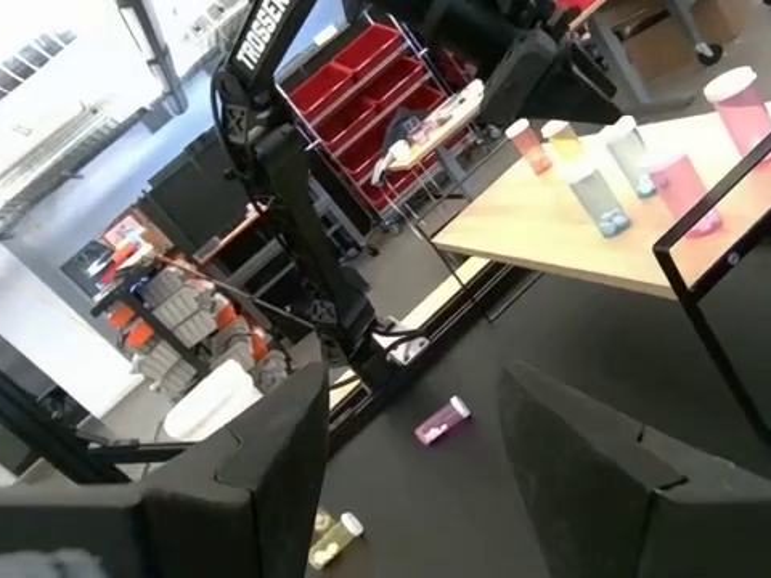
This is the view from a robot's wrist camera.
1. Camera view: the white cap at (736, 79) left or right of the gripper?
Right.
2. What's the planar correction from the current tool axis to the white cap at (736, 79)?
Right: 22.7 cm and up: 6.8 cm.
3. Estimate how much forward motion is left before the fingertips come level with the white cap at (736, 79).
25.8 cm.
